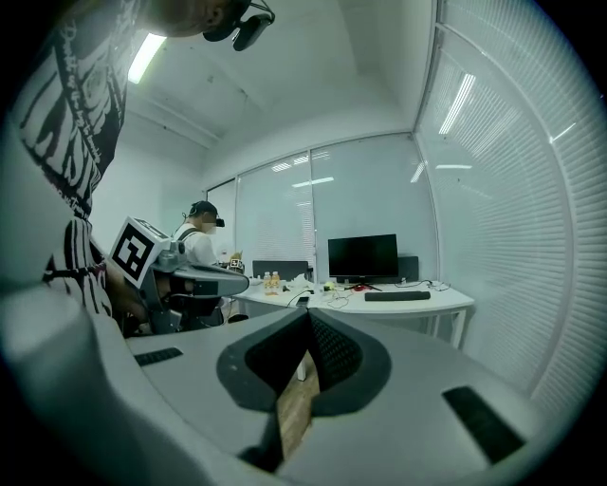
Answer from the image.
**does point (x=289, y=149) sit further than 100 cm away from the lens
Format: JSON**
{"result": true}

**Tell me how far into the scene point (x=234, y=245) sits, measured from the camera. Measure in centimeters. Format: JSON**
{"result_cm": 203}

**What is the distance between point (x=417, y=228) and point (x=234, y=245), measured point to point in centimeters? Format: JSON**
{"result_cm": 232}

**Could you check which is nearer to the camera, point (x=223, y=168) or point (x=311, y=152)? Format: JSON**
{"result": "point (x=311, y=152)"}

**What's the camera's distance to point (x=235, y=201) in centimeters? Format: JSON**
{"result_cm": 205}

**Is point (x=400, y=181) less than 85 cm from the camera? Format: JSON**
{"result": false}

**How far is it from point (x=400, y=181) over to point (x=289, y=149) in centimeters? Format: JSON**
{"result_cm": 142}

